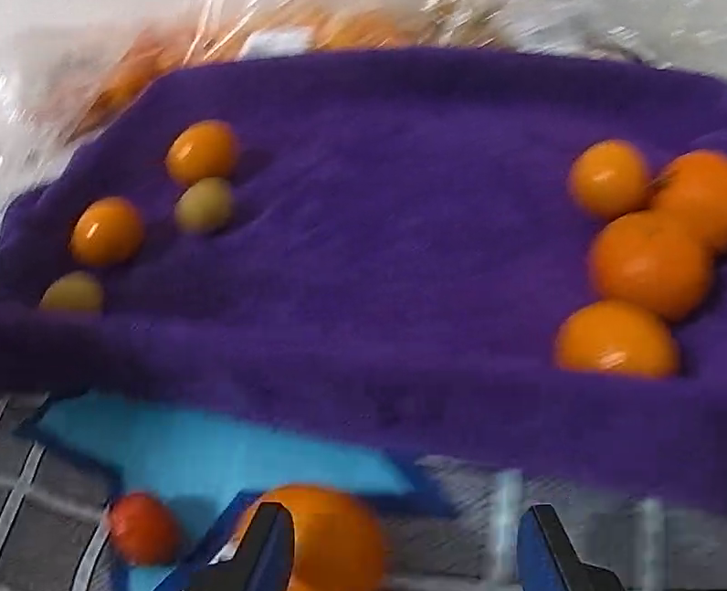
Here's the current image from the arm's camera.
Question: For my depth test, please say which of the spot at <646, 134> and the spot at <626, 508> is the farther object.
Answer: the spot at <646, 134>

Question: how far away is the spot at <16, 154> from the spot at <159, 491>
Answer: 290 millimetres

Question: From where the camera stands, is the spot at <97, 319> or the spot at <16, 154> closer?
Answer: the spot at <97, 319>

Question: How much further from the camera does the spot at <576, 0> appear to be than the spot at <692, 481>?
Answer: 157 millimetres

Question: What's the distance from my viewpoint to the spot at <159, 491>?
Answer: 169 millimetres

